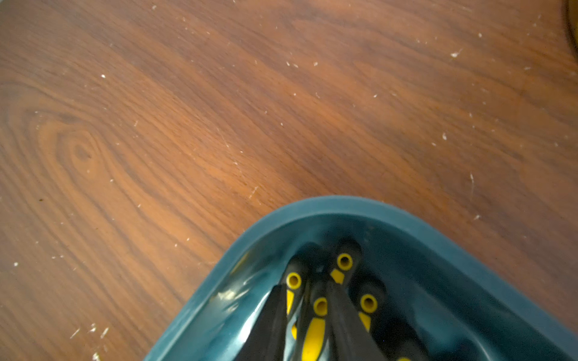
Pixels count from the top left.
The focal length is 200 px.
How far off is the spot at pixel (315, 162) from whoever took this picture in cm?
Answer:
Maybe 14.4 cm.
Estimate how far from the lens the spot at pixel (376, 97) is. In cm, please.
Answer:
Around 14.5 cm.
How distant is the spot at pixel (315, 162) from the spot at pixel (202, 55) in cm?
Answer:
Roughly 13.0 cm.
